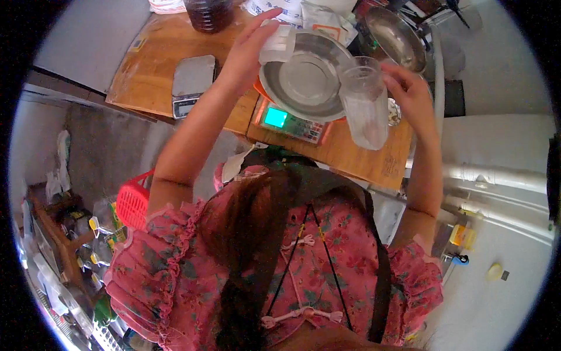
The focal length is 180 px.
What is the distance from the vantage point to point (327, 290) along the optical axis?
0.166 metres

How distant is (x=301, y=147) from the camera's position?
0.602m

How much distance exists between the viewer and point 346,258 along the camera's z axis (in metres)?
0.207

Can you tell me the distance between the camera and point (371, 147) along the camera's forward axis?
14.77 inches

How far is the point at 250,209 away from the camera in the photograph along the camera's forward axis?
194mm

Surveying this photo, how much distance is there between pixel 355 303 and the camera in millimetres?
153

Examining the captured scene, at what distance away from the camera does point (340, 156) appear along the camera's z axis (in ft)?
2.110

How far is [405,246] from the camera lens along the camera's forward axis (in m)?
0.204

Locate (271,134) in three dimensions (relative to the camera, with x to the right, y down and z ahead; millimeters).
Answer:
(-47, -143, 576)

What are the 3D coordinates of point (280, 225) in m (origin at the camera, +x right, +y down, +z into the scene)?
(-0.006, 0.053, 0.203)

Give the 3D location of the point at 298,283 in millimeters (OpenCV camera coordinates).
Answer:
(13, 109, 167)

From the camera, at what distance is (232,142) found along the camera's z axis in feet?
4.318
